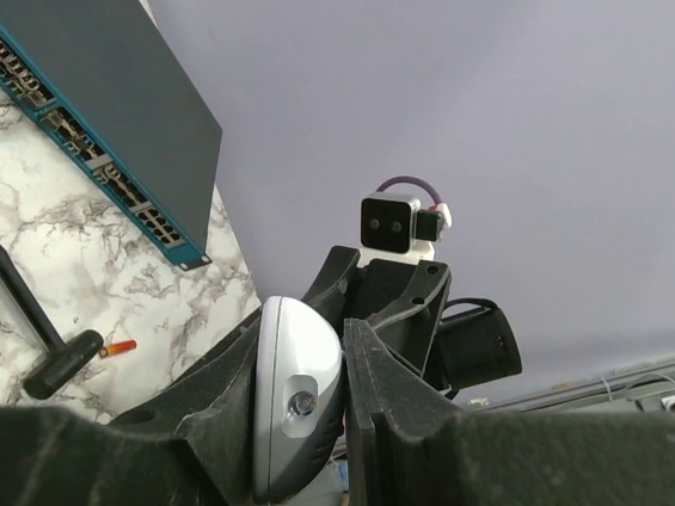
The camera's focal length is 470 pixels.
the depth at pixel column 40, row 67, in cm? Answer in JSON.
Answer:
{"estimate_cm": 40.6}
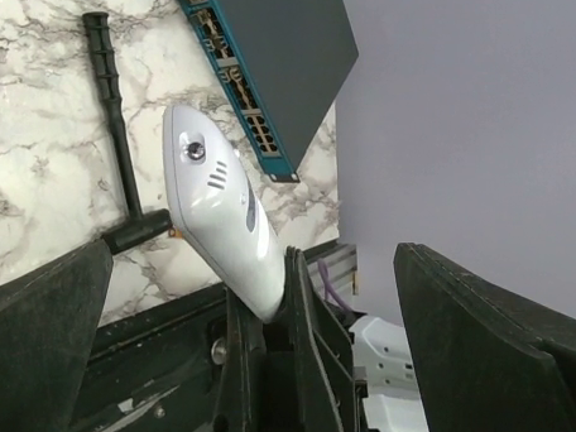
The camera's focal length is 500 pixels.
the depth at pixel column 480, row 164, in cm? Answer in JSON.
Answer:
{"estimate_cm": 75.8}
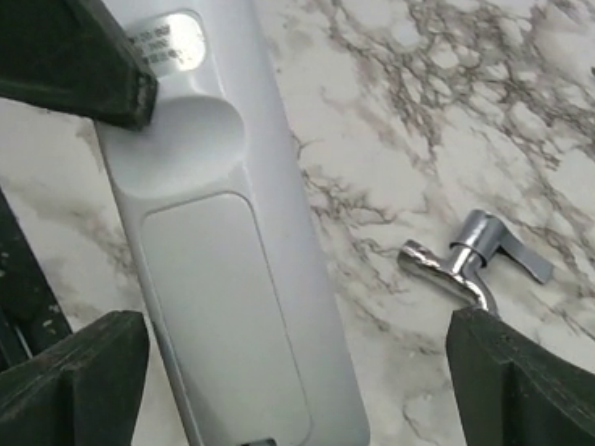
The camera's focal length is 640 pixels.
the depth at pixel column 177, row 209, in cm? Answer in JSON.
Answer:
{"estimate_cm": 14.3}
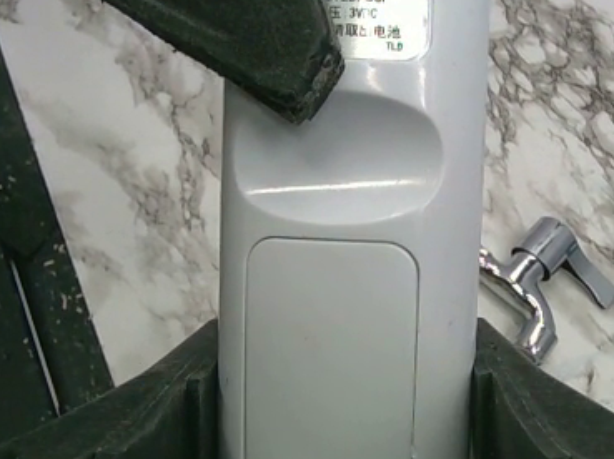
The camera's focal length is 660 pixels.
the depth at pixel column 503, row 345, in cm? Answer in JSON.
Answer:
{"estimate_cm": 11.7}
